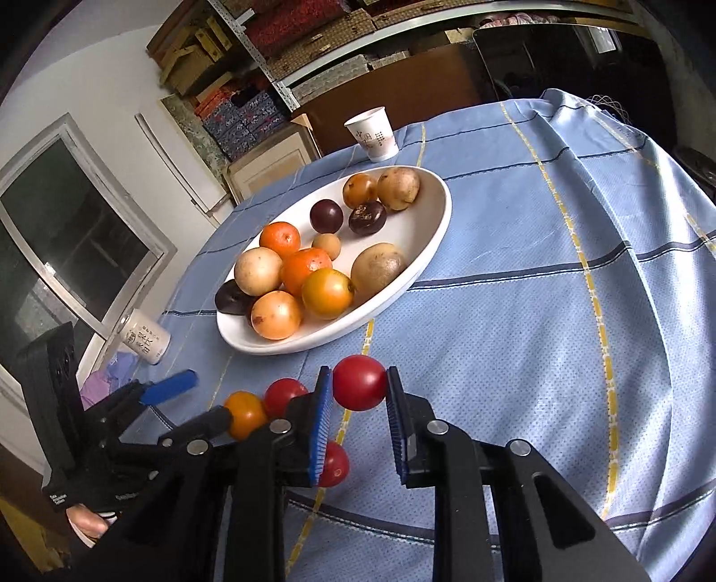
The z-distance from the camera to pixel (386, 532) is 10.7cm.
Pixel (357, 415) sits 16.1cm from the camera.
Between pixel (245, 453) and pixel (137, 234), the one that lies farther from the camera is pixel (137, 234).
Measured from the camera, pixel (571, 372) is 11.2cm away.
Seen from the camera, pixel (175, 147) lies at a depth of 111.7cm.
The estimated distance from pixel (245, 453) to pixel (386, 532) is 9.8cm.
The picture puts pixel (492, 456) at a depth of 6.9cm.
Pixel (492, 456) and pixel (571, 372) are 8.5cm apart.
